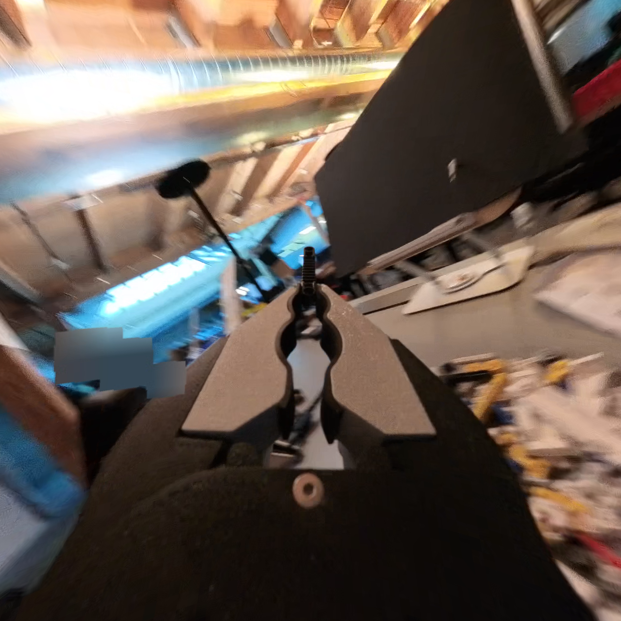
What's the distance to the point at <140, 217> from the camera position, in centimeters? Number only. 490.0
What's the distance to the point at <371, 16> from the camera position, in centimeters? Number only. 345.3
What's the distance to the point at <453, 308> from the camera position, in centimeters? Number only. 48.0
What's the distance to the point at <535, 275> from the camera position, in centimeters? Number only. 41.2
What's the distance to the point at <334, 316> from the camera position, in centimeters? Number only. 10.6
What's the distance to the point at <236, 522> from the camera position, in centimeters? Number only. 4.6
